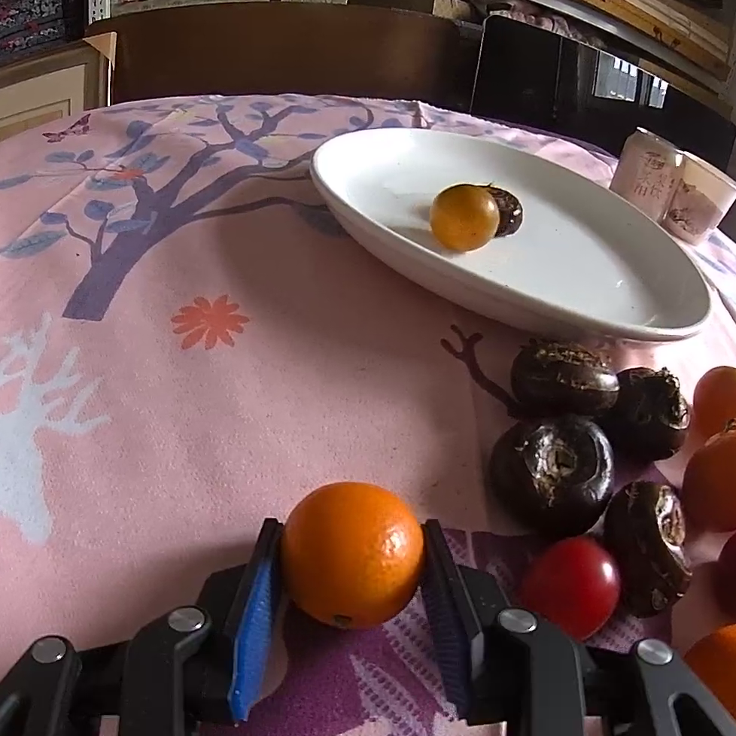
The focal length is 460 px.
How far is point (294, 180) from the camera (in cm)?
28.0
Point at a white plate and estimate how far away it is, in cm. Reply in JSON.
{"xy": [588, 263], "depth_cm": 25.9}
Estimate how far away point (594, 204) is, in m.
0.302
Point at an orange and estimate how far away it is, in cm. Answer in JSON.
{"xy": [350, 541], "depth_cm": 10.0}
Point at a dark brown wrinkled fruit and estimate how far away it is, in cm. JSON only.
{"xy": [643, 527], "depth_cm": 11.0}
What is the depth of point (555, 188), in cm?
31.3
